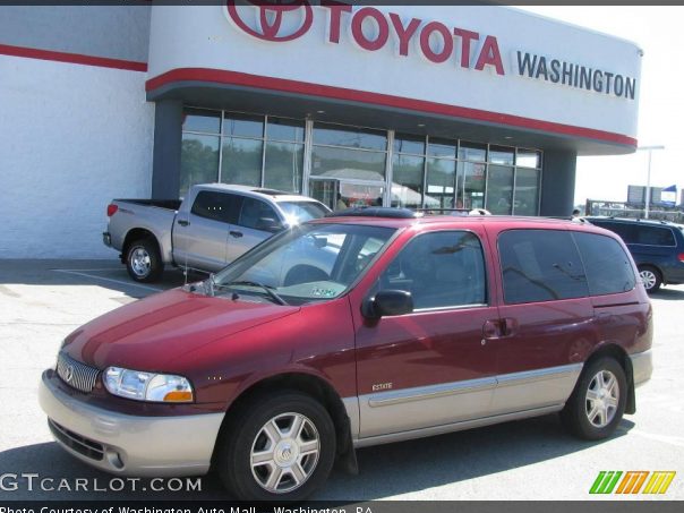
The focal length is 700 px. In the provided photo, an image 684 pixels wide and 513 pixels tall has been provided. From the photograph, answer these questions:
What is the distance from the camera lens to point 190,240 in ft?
39.1

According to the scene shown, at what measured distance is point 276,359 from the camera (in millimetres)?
3846

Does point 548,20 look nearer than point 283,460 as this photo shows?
No

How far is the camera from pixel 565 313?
527 centimetres

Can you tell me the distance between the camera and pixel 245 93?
1507 cm

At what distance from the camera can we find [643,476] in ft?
15.9

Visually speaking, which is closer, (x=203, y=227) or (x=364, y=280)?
(x=364, y=280)

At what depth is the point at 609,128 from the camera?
2072 centimetres

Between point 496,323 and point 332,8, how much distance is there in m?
12.7

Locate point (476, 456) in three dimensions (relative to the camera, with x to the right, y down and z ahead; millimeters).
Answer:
(969, 1447, 5048)

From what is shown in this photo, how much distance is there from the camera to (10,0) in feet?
51.7

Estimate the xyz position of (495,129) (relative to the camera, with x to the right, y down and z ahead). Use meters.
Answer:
(4.21, -3.48, 19.14)

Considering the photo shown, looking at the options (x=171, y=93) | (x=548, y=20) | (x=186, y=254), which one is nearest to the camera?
(x=186, y=254)

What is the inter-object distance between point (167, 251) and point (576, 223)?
813 cm

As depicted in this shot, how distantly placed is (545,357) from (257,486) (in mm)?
2369

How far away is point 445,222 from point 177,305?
6.35 feet

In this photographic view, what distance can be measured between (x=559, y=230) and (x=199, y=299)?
294 cm

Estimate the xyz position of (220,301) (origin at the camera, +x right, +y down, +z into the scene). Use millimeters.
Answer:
(-774, 288, 4446)

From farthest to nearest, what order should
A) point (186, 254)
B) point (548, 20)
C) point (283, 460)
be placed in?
point (548, 20), point (186, 254), point (283, 460)

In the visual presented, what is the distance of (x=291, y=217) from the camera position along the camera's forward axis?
11.2 meters

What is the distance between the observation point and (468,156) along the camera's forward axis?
21.8 metres

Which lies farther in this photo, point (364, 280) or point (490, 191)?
point (490, 191)

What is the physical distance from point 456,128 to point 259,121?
213 inches
